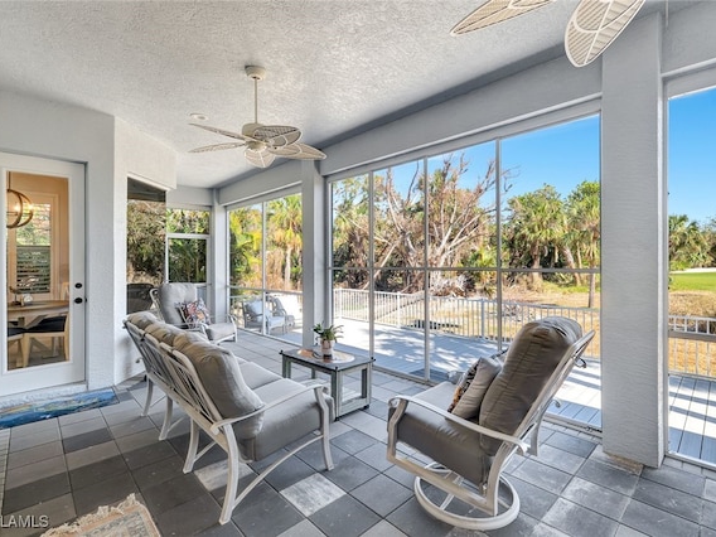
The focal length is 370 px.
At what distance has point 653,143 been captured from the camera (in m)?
2.36

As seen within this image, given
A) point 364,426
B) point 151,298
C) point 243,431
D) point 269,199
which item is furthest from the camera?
point 269,199

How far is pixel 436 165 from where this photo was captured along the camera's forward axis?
4048 mm

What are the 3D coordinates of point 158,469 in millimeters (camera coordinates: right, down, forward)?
(-1304, 1316, 2447)

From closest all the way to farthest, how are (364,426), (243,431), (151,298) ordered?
(243,431) < (364,426) < (151,298)

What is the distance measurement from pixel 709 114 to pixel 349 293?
3.90m

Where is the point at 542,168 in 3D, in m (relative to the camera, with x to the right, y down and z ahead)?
(1.66, -0.90, 3.28)

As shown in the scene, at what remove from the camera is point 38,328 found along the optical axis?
379 centimetres

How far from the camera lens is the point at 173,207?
7.34 metres

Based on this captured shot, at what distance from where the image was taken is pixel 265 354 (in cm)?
539

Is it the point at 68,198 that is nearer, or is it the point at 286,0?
the point at 286,0

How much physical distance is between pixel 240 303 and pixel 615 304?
21.0ft

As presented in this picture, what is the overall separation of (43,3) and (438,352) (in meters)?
4.41

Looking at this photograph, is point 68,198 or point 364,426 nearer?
point 364,426

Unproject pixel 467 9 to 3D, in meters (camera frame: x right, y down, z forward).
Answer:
(0.70, -1.66, 2.35)

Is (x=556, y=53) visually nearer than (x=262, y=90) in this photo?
Yes

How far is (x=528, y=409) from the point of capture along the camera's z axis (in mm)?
1671

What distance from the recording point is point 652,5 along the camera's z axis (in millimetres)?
2296

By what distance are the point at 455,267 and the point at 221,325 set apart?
337cm

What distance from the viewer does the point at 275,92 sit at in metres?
3.48

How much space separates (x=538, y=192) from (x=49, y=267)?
191 inches

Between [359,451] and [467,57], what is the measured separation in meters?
3.12

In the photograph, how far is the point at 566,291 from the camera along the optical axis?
3.17m
